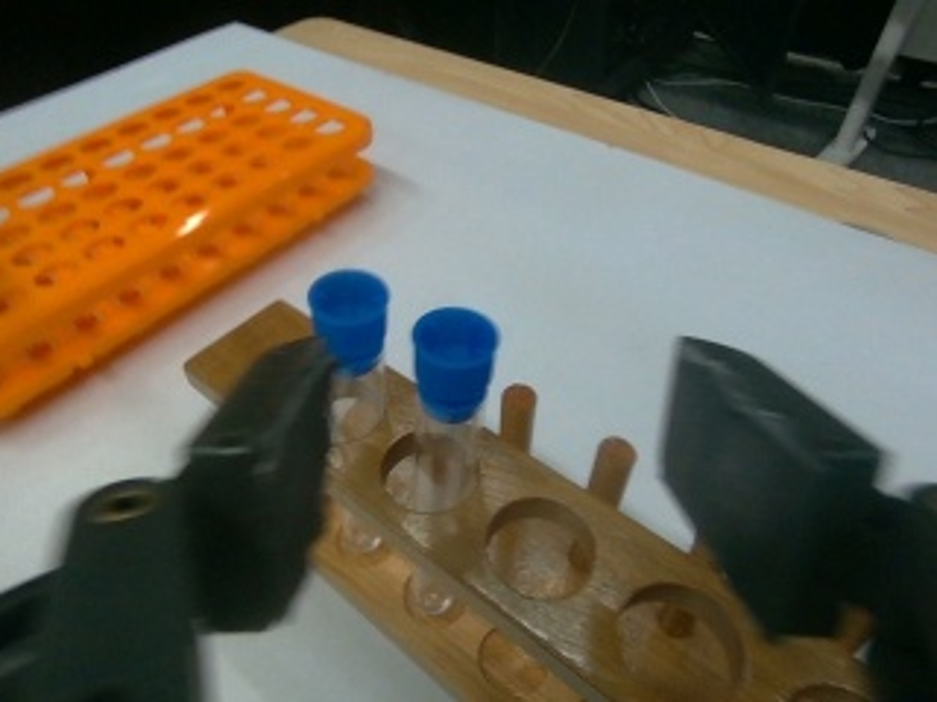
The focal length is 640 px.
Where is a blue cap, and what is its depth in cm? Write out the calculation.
Pixel: (455, 331)
Edges: (455, 308), (455, 422)
Span in the image = 422 - 308 = 114 px
True span ≈ 2.3 cm
Depth = focal length * true span / span in the image = 640 * 2.3 / 114 = 12.9 cm
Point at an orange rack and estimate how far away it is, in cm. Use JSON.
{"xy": [80, 244], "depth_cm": 28.0}
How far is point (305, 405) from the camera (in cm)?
8.3
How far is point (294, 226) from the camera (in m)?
0.33
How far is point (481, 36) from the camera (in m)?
1.50
